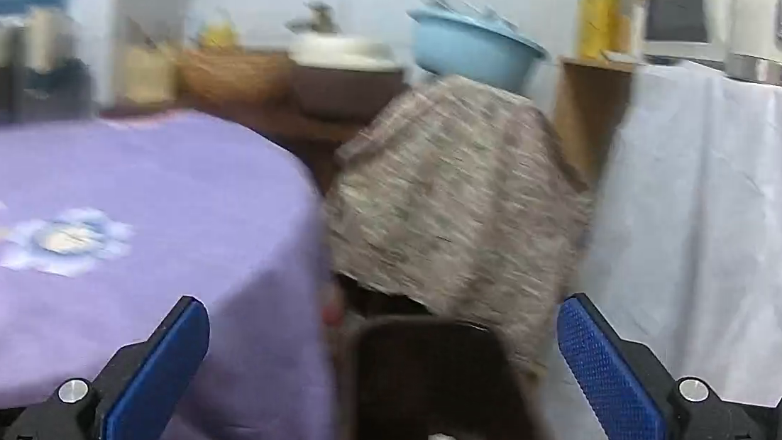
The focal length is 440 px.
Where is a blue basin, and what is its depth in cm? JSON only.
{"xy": [475, 45], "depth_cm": 91.0}
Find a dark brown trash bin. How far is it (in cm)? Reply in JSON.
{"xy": [383, 357], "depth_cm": 55.8}
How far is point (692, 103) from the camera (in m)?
0.462
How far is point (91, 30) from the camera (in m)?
1.044
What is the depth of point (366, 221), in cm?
95.7
